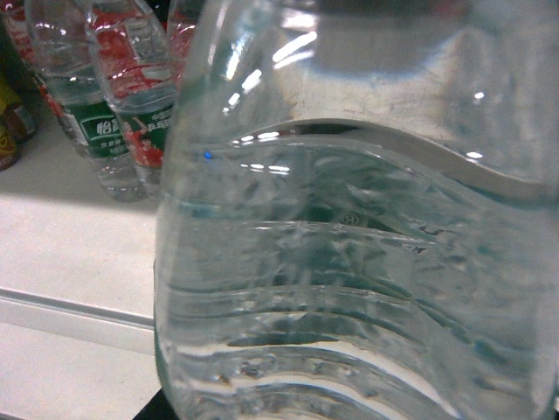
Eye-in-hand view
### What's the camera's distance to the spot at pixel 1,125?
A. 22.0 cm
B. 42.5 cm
B

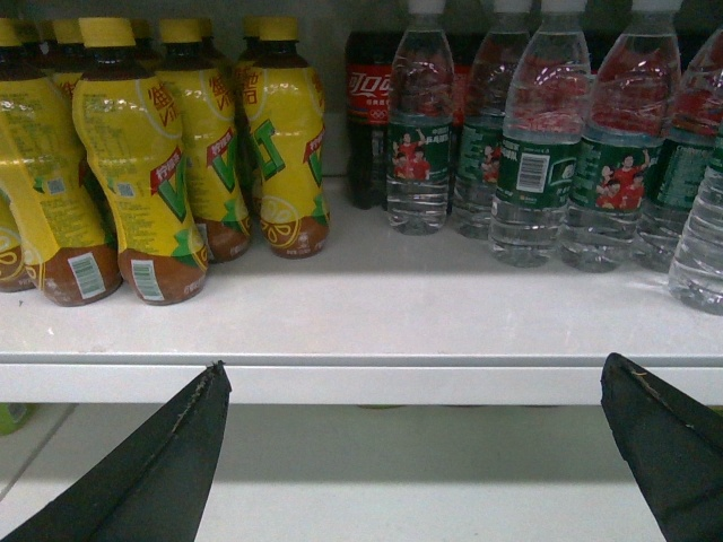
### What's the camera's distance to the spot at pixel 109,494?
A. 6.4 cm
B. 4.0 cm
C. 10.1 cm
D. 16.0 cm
A

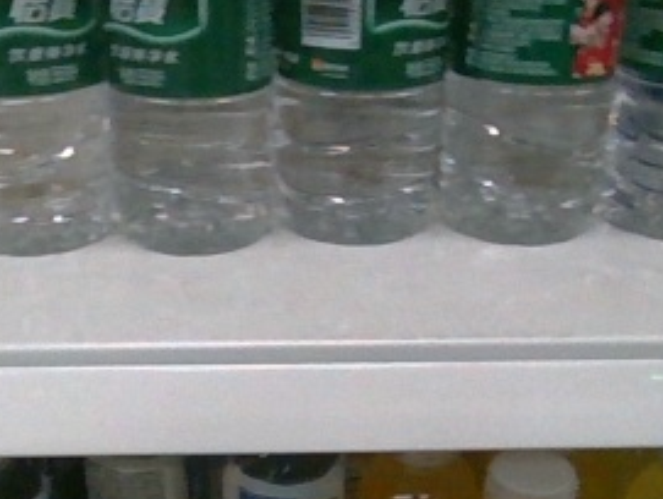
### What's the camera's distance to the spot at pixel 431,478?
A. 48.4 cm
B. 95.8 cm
A

